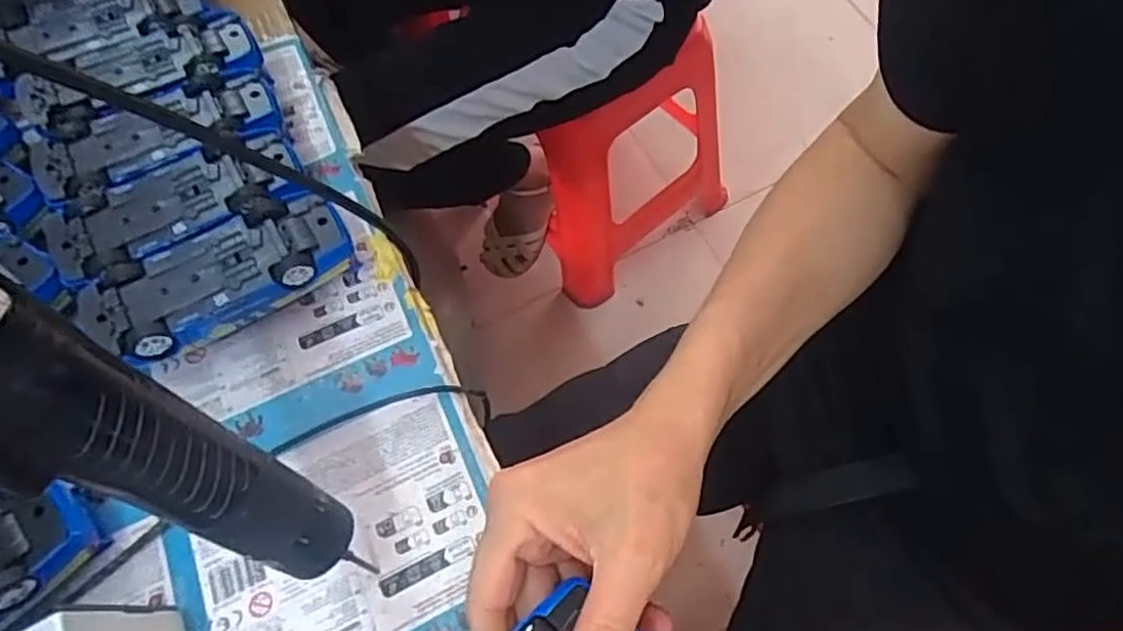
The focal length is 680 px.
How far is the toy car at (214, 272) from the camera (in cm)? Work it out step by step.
Edge pixels: (94, 338), (347, 220)
Real size ≈ 15.3 cm
Size in pixels = sqrt((347 - 94)^2 + (338 - 220)^2) = 279 px
Depth = focal length * real size / size in pixels = 680 * 15.3 / 279 = 37.3 cm
